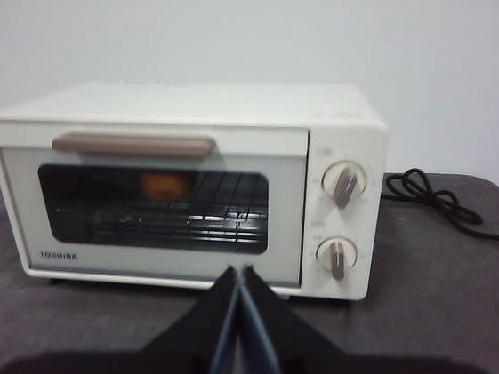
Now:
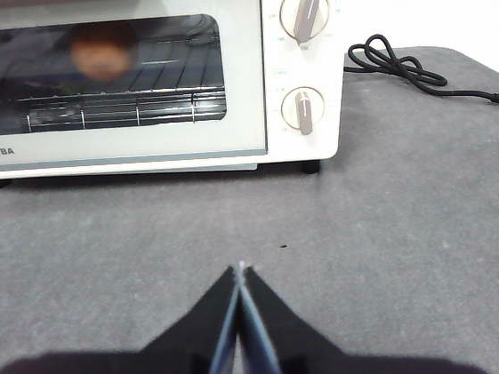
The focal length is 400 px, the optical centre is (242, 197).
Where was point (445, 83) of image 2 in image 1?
[480, 222]
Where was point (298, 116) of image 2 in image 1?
[331, 262]
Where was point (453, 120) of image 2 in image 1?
[484, 266]
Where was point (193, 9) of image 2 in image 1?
[248, 167]
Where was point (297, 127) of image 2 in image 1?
[330, 270]
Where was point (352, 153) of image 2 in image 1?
[382, 290]
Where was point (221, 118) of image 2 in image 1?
[261, 252]
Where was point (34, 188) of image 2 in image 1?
[86, 287]
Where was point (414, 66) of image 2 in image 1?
[450, 200]
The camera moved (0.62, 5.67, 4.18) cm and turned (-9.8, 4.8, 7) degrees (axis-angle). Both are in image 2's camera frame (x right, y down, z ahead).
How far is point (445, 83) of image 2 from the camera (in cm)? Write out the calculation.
Match in image 1: (480, 222)
Lens distortion: small
With the camera's turn undone = (480, 222) rotated by (9.8, -4.8, -7) degrees = (436, 128)
Parallax in y = 128 - 83 = 45 px
Pixels from centre = 128 - 197 = -69 px
Depth = (focal length × move down - pixels from centre × move ahead) / parallax = (400 × 5.67 - (-69) × 4.18) / 45 = (2268 - (-288.42)) / 45 = 2556.42 / 45 = 56.8 cm
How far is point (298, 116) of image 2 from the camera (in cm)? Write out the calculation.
Match in image 1: (331, 262)
Lens distortion: small
With the camera's turn undone = (331, 262) rotated by (9.8, -4.8, -7) degrees = (299, 184)
Parallax in y = 184 - 116 = 68 px
Pixels from centre = 184 - 197 = -13 px
Depth = (focal length × move down - pixels from centre × move ahead) / parallax = (400 × 5.67 - (-13) × 4.18) / 68 = (2268 - (-54.34)) / 68 = 2322.34 / 68 = 34.2 cm
